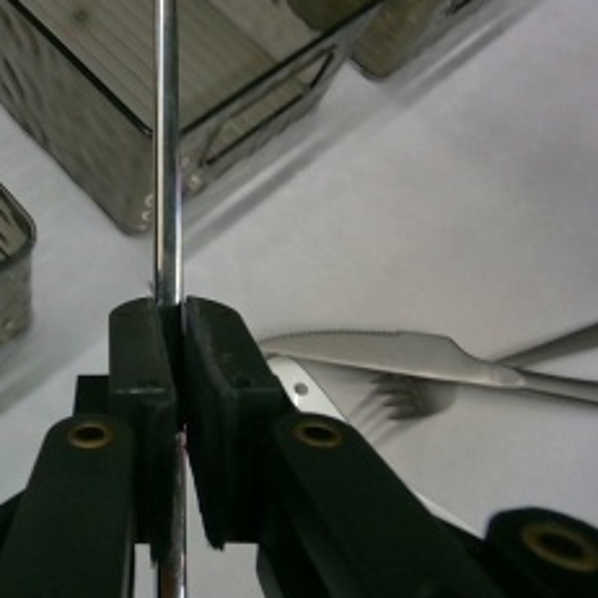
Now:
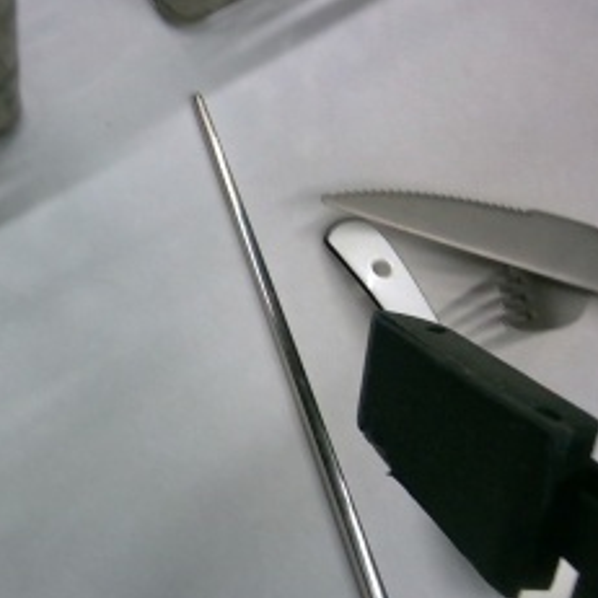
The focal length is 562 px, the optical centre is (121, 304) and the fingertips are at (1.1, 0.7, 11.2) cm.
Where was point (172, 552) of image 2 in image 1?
out of view
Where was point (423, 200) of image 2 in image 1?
[322, 335]
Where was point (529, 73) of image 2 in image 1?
[383, 231]
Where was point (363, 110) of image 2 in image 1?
[272, 274]
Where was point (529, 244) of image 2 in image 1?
[401, 355]
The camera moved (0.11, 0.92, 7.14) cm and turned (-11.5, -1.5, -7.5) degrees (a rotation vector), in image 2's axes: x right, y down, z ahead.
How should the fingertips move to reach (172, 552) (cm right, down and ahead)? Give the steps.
In image 1: out of view, so can't triangulate
Estimated depth ≈ 16.0 cm
Right of the camera = (x - centre x) · depth / focal length = (172 - 121) · 16.0 / 562 = 1.5 cm
Down from the camera = (y - centre y) · depth / focal length = (552 - 304) · 16.0 / 562 = 7.1 cm
Offset = (right, down, depth) - fingertips = (1.5, 7.1, 16.0) - (1.1, 0.7, 11.2) = (0.4, 6.4, 4.8) cm
If I closed now, would that point be between the fingertips? no
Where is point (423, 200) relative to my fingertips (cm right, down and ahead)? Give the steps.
In image 1: (322, 335)
Lens distortion: small
Corrected for the turn = (322, 335) rotated by (11.5, 1.5, 7.5) degrees = (341, 249)
Disparity in x = 341 - 423 = -82 px
Pixels from centre = 341 - 121 = 220 px
Depth = (focal length · move right - pixels from centre · move ahead) / disparity = (562 · 0.11 - 220 · 7.14) / (-82) = (61.82 - 1570.8) / (-82) = -1508.98 / (-82) = 18.4 cm
Right of the camera = (x - centre x) · depth / focal length = (423 - 121) · 18.4 / 562 = 9.9 cm
Down from the camera = (y - centre y) · depth / focal length = (200 - 304) · 18.4 / 562 = -3.4 cm
Offset = (right, down, depth) - fingertips = (9.9, -3.4, 18.4) - (1.1, 0.7, 11.2) = (8.8, -4.1, 7.2) cm
If I closed now, would that point be between the fingertips? no
